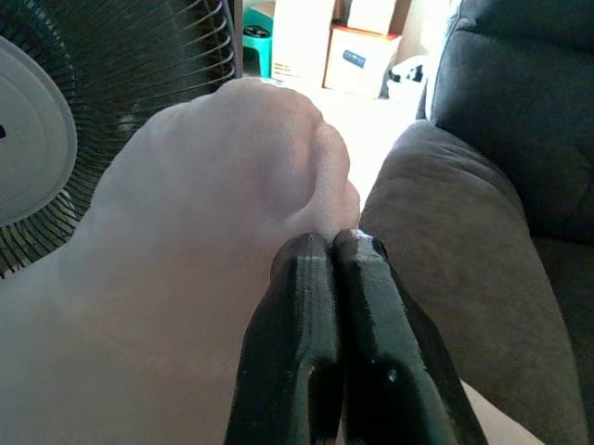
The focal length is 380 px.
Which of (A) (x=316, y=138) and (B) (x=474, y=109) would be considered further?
(B) (x=474, y=109)

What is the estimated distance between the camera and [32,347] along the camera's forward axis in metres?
0.139

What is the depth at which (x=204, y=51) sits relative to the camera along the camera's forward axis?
282 mm

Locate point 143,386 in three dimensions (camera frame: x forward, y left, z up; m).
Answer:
(0.124, 0.052, -0.055)

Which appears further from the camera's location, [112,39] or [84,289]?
[112,39]

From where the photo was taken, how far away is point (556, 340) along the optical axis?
377 mm

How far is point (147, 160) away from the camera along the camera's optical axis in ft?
0.420

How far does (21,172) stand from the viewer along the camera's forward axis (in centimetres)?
18.8

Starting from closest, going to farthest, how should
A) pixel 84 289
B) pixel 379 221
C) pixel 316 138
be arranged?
1. pixel 316 138
2. pixel 84 289
3. pixel 379 221

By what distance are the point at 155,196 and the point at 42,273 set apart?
6.7cm

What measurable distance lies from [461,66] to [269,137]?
2.209ft

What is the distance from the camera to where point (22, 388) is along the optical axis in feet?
0.442

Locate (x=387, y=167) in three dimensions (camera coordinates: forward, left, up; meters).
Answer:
(0.612, -0.142, 0.089)

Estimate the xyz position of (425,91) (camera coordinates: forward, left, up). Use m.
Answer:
(0.768, -0.257, 0.269)

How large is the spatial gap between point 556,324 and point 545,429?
13.1 centimetres

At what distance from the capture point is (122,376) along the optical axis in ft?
0.418

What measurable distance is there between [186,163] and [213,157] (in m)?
0.011

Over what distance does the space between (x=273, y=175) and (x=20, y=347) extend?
0.119 meters

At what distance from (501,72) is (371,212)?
0.370 m

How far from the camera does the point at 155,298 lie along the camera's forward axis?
5.03 inches

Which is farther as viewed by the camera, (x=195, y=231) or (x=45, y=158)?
(x=45, y=158)

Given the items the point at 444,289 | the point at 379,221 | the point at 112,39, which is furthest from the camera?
the point at 379,221

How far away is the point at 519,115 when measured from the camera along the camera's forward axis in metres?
0.629
